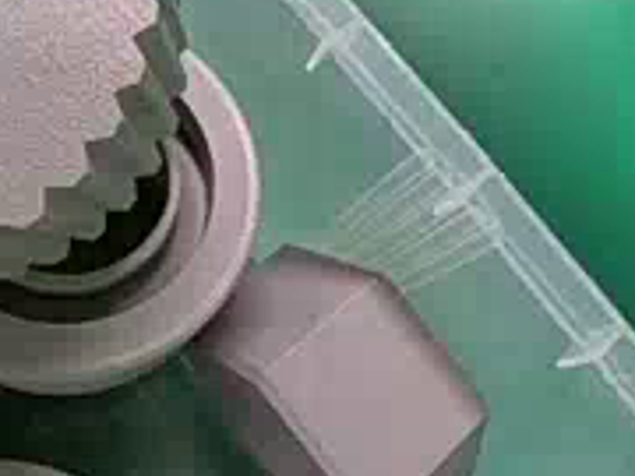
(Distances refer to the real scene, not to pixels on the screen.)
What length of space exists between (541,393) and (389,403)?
4.0 cm

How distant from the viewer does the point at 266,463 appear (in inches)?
10.01

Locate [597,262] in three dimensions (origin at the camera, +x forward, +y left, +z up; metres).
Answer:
(0.365, -0.133, -0.012)

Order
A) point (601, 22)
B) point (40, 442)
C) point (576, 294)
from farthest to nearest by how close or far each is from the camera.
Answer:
point (601, 22)
point (40, 442)
point (576, 294)

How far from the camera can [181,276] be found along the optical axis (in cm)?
19.1

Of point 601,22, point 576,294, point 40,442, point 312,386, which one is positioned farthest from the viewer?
point 601,22

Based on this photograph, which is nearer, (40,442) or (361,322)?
(361,322)

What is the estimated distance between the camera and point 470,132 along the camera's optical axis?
36.4cm

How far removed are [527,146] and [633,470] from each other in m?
0.205

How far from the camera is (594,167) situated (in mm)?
379

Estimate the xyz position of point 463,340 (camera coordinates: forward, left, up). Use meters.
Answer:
(0.219, -0.041, -0.029)

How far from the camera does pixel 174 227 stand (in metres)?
0.198

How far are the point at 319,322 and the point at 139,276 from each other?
0.166 ft

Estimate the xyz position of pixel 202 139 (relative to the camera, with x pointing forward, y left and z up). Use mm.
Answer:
(202, 31, 26)

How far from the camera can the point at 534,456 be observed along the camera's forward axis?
231 mm

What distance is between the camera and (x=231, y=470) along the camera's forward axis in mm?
282

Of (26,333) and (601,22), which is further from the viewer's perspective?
(601,22)

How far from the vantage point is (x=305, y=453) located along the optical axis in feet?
0.673

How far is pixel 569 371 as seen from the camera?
0.189 metres

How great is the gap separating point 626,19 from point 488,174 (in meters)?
0.278

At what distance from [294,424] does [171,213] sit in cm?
6.4

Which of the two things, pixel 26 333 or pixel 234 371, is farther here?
pixel 234 371

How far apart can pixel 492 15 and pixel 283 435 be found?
259 millimetres
